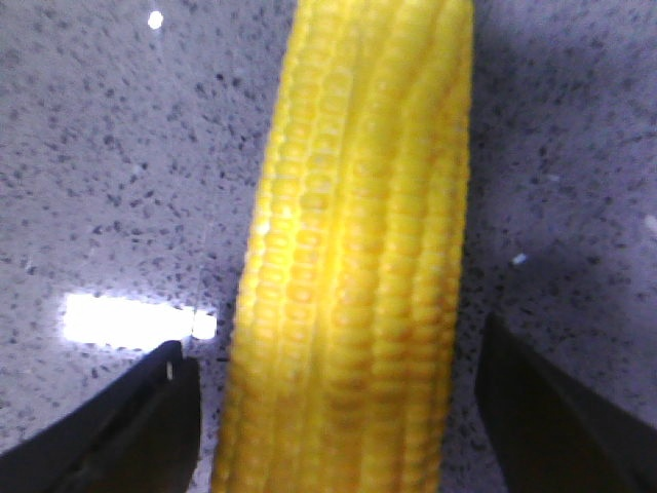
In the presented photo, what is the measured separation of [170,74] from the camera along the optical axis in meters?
0.149

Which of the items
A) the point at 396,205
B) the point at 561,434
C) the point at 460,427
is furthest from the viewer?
the point at 460,427

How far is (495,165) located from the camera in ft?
0.471

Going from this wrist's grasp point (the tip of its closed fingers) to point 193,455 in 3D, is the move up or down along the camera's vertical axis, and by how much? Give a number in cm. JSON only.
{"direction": "down", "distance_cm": 1.8}

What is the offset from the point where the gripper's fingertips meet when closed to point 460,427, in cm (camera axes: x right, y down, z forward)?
(3.5, 2.2, 2.5)

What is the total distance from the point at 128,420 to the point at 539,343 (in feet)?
0.358

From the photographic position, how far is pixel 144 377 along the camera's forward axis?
0.094 m

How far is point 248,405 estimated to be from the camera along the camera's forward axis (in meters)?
0.101

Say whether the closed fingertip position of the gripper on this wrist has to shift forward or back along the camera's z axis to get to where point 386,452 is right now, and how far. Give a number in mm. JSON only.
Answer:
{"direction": "back", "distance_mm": 19}

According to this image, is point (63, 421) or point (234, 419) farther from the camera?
point (234, 419)

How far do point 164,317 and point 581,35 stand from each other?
0.143 meters

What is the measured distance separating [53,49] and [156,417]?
114 mm

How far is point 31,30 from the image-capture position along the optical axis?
14.9 centimetres

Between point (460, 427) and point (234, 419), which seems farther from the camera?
point (460, 427)

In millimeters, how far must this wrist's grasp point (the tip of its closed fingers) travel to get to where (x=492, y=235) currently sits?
61

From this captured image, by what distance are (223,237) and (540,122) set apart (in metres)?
0.096

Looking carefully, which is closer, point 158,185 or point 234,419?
point 234,419

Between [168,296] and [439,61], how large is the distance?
9.7cm

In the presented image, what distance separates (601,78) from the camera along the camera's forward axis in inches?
5.64

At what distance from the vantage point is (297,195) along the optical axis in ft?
0.331

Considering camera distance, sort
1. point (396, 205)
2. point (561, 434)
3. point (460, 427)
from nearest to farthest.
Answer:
point (561, 434)
point (396, 205)
point (460, 427)

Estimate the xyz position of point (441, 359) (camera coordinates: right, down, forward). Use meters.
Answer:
(0.024, 0.026, 0.104)

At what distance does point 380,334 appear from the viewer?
9.7 centimetres

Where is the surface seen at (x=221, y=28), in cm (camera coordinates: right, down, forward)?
(-3.0, -6.0, 14.8)

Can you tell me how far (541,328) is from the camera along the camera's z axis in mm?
142

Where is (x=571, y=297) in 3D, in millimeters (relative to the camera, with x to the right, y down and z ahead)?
(69, 18, 143)

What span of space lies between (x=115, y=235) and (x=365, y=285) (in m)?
0.087
